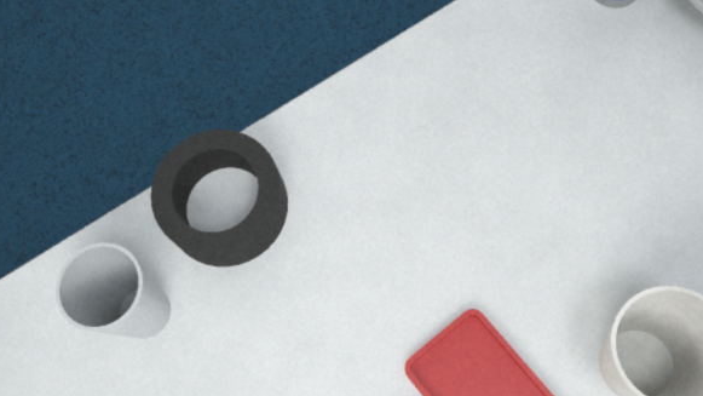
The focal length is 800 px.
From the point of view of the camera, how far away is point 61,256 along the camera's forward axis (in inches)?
28.95

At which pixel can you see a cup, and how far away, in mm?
(670,351), 663 mm

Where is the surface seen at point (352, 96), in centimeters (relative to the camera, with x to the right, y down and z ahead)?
(0.1, -9.7, 76.3)

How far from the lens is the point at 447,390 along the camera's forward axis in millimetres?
670

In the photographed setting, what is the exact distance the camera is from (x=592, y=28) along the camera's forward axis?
30.16 inches

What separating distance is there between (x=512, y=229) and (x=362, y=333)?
6.31 inches

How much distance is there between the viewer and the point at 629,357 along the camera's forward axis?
26.24 inches

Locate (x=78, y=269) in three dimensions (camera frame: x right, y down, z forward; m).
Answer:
(-0.215, 0.056, 0.630)

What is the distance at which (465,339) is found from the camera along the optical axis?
68.2cm

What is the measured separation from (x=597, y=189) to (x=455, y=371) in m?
0.205

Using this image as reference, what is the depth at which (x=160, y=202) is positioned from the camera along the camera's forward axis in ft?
2.272

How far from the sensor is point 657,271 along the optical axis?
2.265ft

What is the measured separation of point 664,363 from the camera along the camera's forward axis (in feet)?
2.176
